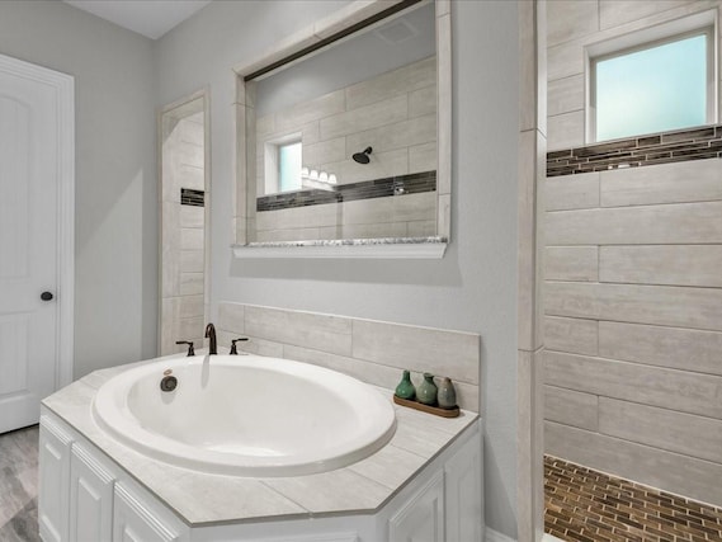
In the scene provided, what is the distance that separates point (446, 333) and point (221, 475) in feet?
2.99

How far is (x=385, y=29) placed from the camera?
1.83m

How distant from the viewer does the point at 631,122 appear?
7.19ft

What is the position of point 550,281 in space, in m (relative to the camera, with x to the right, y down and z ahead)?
(1.07, 0.06, 2.34)

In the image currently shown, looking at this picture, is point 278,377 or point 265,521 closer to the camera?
point 265,521

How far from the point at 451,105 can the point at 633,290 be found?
1.34 metres

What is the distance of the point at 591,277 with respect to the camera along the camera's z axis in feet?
7.22

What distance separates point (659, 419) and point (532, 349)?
3.76 ft

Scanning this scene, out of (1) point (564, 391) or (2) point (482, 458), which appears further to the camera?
(1) point (564, 391)

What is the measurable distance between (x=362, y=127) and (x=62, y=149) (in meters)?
2.08

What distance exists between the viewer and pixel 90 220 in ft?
9.12

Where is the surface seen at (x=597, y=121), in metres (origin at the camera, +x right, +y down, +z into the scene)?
(1.29, -0.82, 2.27)

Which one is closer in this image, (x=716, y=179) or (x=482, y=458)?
(x=482, y=458)

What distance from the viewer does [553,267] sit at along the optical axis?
2.32 m

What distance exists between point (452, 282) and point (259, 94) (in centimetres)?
162

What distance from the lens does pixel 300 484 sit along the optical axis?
41.1 inches

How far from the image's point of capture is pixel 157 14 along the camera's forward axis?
8.97ft

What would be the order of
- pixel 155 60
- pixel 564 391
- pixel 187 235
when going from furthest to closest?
pixel 187 235, pixel 155 60, pixel 564 391

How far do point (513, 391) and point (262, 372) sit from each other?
44.3 inches

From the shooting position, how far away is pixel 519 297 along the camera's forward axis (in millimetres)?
1410

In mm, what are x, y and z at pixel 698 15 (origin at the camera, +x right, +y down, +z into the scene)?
(1542, -1165, 1901)

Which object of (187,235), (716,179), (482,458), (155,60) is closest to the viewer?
(482,458)

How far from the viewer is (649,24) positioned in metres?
2.01
